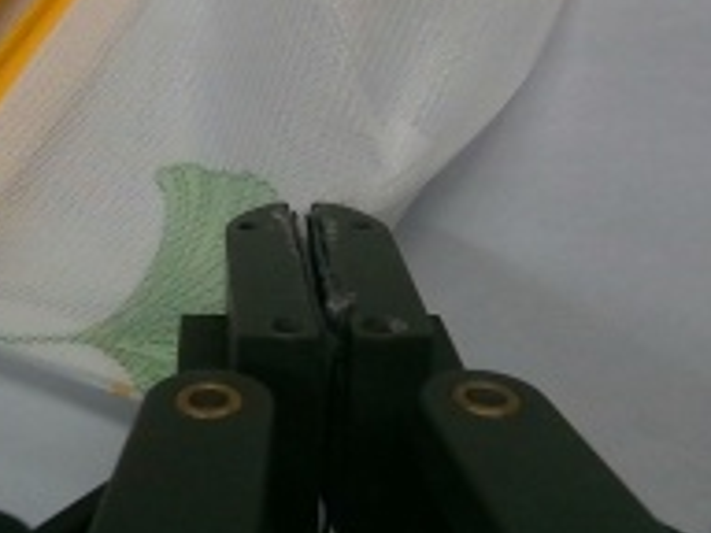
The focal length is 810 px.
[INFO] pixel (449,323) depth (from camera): 11 centimetres
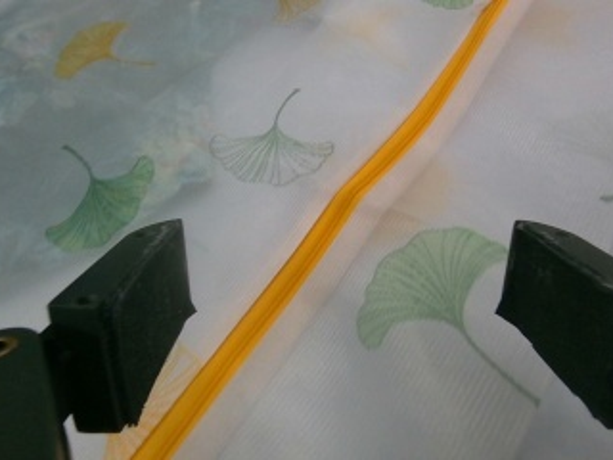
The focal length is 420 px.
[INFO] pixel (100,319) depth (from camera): 7 centimetres
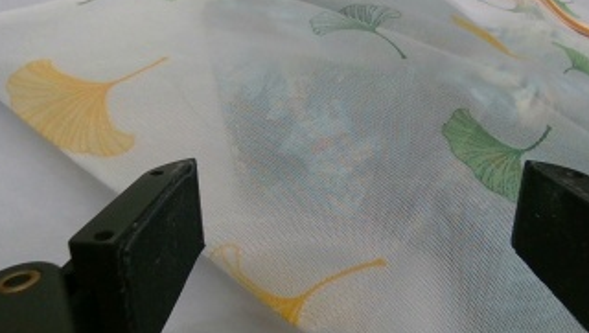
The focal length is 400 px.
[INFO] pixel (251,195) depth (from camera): 18 centimetres
